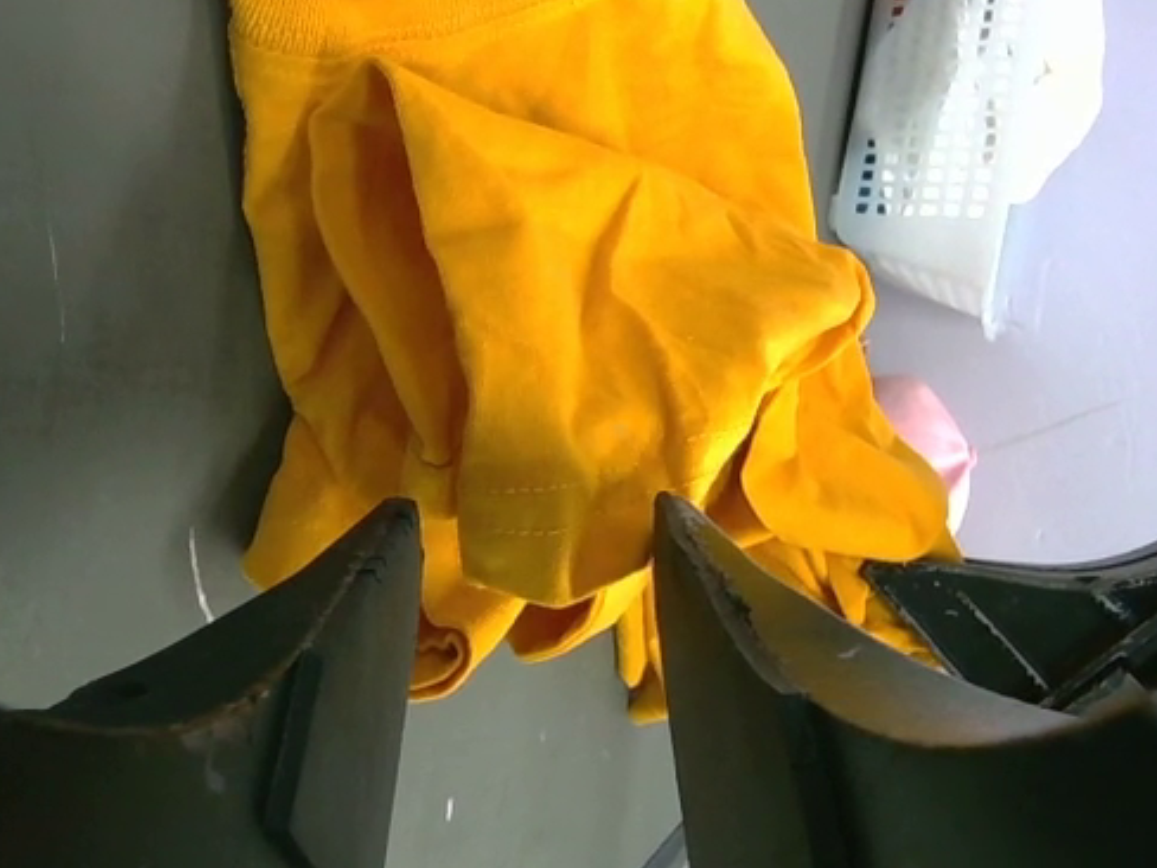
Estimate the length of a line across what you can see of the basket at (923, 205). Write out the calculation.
Physical size: about 10.2 cm
Opposite edges: (868, 49), (1033, 79)
Apparent size = sqrt((1033 - 868)^2 + (79 - 49)^2) = 168 px
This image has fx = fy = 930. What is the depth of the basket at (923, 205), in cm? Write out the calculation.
Distance from the camera = focal length * physical size / apparent size = 930 * 10.2 / 168 = 56.5 cm
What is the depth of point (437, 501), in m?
0.157
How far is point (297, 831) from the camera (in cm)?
7.5
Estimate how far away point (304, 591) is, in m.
0.101
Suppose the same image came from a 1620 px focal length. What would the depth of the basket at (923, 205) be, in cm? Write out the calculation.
Distance from the camera = focal length * physical size / apparent size = 1620 * 10.2 / 168 = 98.4 cm
